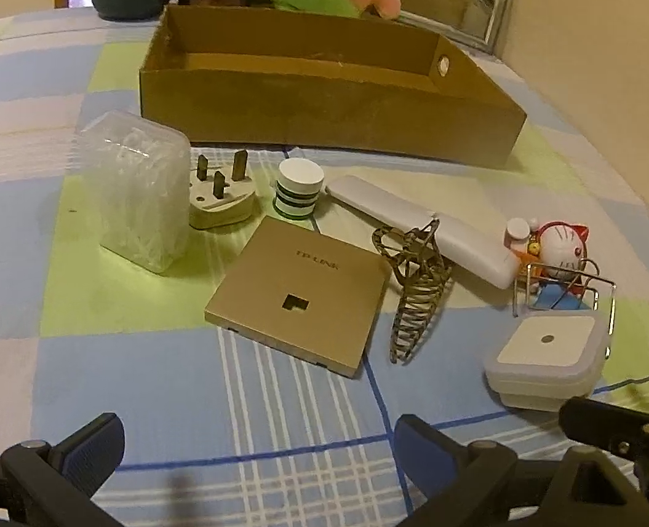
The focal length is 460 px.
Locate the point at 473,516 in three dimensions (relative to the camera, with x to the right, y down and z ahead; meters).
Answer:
(0.028, 0.043, 0.069)

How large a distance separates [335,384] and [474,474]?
0.150 metres

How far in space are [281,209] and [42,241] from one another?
0.160 m

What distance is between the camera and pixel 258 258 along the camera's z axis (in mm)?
265

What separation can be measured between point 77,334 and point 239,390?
0.091 meters

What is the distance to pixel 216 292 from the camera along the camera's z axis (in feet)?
0.797

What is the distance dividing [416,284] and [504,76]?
0.537m

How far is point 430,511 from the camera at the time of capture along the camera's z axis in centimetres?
6.9

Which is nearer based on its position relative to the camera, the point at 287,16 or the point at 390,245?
the point at 390,245

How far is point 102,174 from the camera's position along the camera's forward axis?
0.213m

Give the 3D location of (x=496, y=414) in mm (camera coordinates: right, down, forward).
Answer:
(98, 80, 234)

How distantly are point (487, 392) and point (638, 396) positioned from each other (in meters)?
0.139

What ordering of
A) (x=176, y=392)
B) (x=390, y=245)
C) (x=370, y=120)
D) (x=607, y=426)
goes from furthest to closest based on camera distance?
(x=370, y=120), (x=390, y=245), (x=176, y=392), (x=607, y=426)

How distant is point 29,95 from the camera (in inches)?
14.53

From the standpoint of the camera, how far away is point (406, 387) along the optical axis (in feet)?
0.771

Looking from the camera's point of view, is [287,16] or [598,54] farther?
[598,54]

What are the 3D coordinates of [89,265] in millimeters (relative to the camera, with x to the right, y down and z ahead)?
(-137, -1, 245)

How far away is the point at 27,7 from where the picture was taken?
936 mm

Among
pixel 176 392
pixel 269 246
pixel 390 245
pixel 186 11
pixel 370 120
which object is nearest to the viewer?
pixel 176 392

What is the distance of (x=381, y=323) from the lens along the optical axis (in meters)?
0.262

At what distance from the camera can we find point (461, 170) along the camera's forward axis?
0.403 meters

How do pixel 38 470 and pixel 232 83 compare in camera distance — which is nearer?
pixel 38 470

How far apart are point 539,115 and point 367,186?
39.3 cm
